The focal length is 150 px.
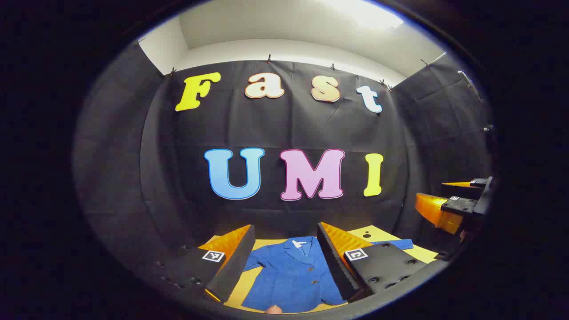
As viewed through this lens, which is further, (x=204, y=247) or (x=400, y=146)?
(x=400, y=146)

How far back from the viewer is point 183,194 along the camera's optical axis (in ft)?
2.372

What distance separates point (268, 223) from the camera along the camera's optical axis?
30.35 inches

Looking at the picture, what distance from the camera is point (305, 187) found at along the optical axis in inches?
30.00

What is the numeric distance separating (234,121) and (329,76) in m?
0.743

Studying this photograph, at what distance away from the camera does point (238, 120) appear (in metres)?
0.742

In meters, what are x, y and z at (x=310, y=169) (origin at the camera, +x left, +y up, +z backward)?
(-0.144, -0.033, -0.761)

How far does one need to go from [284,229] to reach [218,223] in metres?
0.413

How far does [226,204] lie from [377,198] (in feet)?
3.195

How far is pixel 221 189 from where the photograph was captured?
2.407 ft

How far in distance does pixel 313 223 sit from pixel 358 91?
1066 mm

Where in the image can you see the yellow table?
[378,234]

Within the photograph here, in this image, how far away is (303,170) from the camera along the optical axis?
75.9 centimetres

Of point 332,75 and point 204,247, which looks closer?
point 204,247

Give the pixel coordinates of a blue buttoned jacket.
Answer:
(291, 275)

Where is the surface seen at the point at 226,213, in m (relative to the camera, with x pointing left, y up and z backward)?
(0.341, -0.330, -0.750)

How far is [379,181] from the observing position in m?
0.789

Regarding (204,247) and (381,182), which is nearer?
(204,247)

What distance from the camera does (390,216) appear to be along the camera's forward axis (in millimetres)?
795
